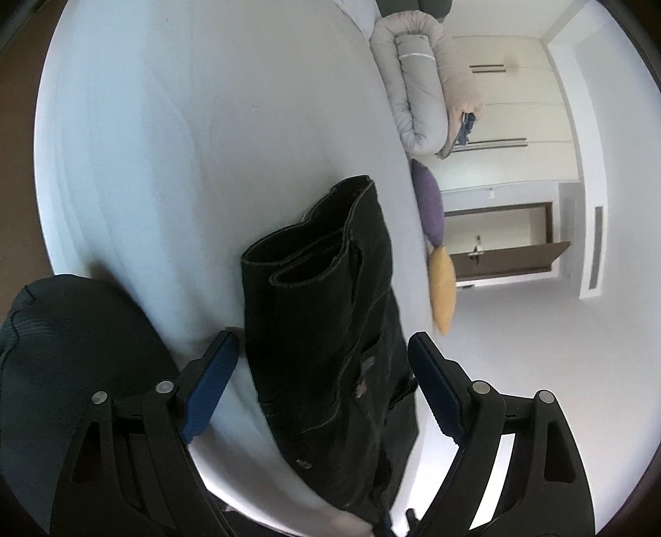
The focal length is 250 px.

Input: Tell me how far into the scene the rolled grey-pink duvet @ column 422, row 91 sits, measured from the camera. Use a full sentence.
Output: The camera depth at the rolled grey-pink duvet @ column 422, row 91 is 82cm.
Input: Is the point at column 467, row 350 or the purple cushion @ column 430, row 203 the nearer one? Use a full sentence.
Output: For the point at column 467, row 350 versus the purple cushion @ column 430, row 203, closer to the camera is the purple cushion @ column 430, row 203.
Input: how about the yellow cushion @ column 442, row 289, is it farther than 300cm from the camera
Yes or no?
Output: No
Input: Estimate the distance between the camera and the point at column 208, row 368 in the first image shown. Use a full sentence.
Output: The range from the camera to the point at column 208, row 368 in the first image shown is 9cm.
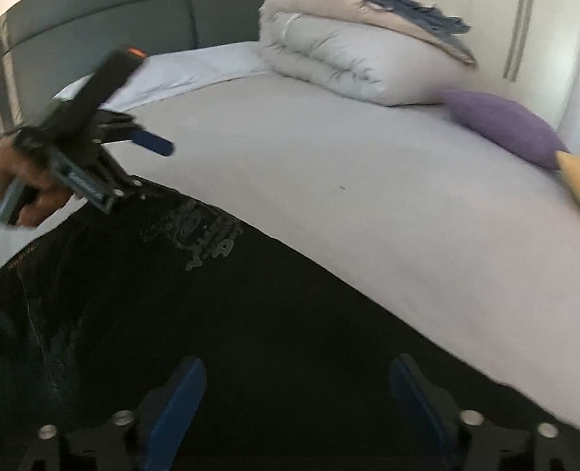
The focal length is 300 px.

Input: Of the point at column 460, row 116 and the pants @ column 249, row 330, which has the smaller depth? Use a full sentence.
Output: Between the point at column 460, row 116 and the pants @ column 249, row 330, the one more in the foreground is the pants @ column 249, row 330.
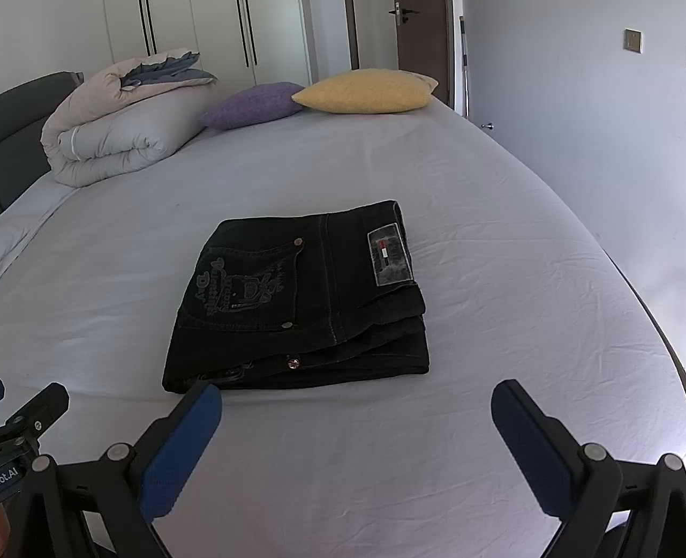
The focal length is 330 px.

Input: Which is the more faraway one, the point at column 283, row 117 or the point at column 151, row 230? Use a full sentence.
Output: Of the pair the point at column 283, row 117 and the point at column 151, row 230, the one farther out is the point at column 283, row 117.
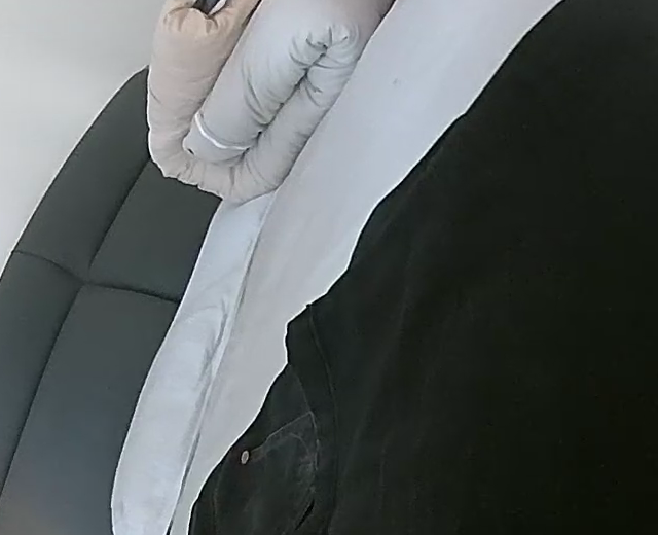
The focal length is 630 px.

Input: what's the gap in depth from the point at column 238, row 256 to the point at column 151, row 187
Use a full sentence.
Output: The point at column 151, row 187 is farther from the camera than the point at column 238, row 256 by 45cm.
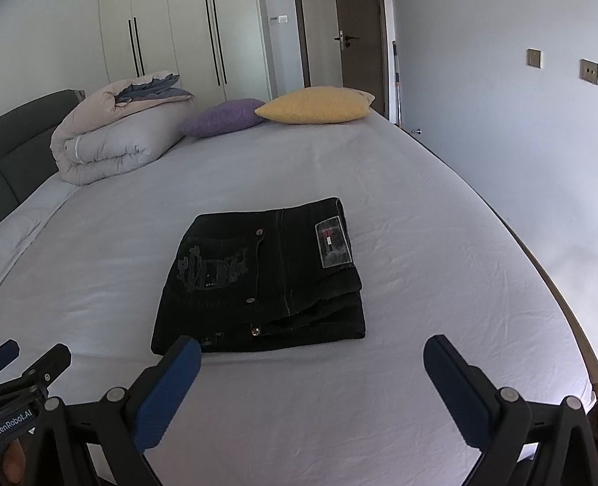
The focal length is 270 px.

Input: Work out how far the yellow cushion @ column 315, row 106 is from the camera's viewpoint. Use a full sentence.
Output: The z-distance from the camera to the yellow cushion @ column 315, row 106 is 105cm.
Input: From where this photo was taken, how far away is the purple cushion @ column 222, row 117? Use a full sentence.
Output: The distance from the camera to the purple cushion @ column 222, row 117 comes out to 118cm.
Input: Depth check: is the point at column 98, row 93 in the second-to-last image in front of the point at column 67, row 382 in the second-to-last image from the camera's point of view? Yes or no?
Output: No
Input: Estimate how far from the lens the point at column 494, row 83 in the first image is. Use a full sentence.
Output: From where the picture was taken, the point at column 494, row 83 in the first image is about 164cm away.
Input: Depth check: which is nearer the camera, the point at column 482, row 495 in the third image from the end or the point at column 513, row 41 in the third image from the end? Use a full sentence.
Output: Weighing the point at column 482, row 495 in the third image from the end against the point at column 513, row 41 in the third image from the end for camera distance, the nearer is the point at column 482, row 495 in the third image from the end.
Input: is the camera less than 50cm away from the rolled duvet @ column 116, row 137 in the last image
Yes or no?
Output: No
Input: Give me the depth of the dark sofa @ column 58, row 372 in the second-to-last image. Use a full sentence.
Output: The picture puts the dark sofa @ column 58, row 372 in the second-to-last image at a depth of 169cm.
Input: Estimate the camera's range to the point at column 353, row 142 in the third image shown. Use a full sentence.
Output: The camera depth at the point at column 353, row 142 in the third image shown is 84cm.
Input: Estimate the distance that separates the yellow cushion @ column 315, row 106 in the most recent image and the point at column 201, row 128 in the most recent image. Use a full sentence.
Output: The yellow cushion @ column 315, row 106 in the most recent image and the point at column 201, row 128 in the most recent image are 56cm apart.
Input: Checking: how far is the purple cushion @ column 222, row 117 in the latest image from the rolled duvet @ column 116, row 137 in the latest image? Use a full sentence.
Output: A string stretched from the purple cushion @ column 222, row 117 in the latest image to the rolled duvet @ column 116, row 137 in the latest image would measure 52cm.
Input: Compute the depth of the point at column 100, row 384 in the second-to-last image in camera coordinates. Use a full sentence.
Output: The z-distance from the camera to the point at column 100, row 384 in the second-to-last image is 171cm.
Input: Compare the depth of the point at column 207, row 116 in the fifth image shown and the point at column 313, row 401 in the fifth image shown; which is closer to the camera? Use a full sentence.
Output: Comparing the point at column 207, row 116 in the fifth image shown with the point at column 313, row 401 in the fifth image shown, the nearer to the camera is the point at column 313, row 401 in the fifth image shown.
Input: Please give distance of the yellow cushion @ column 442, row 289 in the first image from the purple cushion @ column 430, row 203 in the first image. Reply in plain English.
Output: Straight-line distance, the yellow cushion @ column 442, row 289 in the first image to the purple cushion @ column 430, row 203 in the first image: 46cm.
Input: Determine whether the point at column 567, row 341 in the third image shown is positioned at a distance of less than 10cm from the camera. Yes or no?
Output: No
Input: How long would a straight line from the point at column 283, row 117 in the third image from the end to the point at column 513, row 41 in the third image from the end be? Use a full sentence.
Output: Measured in 3D, the distance from the point at column 283, row 117 in the third image from the end to the point at column 513, row 41 in the third image from the end is 166cm.
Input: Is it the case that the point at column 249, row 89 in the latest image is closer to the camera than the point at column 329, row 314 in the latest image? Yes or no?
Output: No
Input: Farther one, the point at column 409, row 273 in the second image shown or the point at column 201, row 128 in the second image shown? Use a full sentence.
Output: Between the point at column 409, row 273 in the second image shown and the point at column 201, row 128 in the second image shown, the object deeper in the scene is the point at column 201, row 128 in the second image shown.
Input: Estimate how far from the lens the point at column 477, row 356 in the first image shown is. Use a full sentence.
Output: The point at column 477, row 356 in the first image shown appears at a camera distance of 204cm.
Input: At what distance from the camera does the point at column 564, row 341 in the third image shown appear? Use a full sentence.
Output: The point at column 564, row 341 in the third image shown has a depth from the camera of 29cm.
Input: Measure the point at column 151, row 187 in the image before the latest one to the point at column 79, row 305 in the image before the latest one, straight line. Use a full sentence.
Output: In the real scene, the point at column 151, row 187 in the image before the latest one and the point at column 79, row 305 in the image before the latest one are separated by 45cm, point to point.
